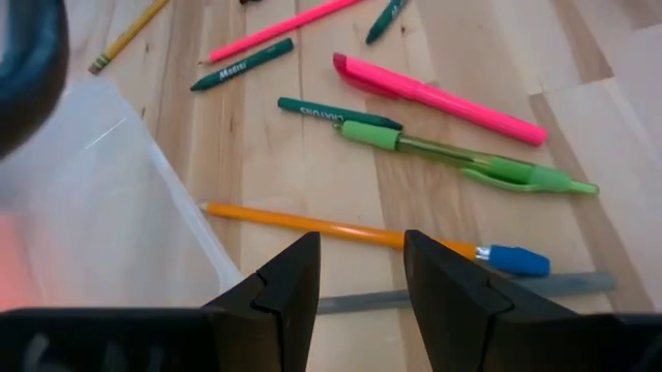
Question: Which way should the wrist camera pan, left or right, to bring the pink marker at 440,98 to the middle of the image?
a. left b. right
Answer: b

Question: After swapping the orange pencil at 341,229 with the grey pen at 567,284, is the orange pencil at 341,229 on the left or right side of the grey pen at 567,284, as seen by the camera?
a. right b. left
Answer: a

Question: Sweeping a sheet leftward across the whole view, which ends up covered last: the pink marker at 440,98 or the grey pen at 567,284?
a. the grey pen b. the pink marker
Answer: b

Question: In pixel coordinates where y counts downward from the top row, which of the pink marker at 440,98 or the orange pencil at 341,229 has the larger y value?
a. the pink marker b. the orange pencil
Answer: b

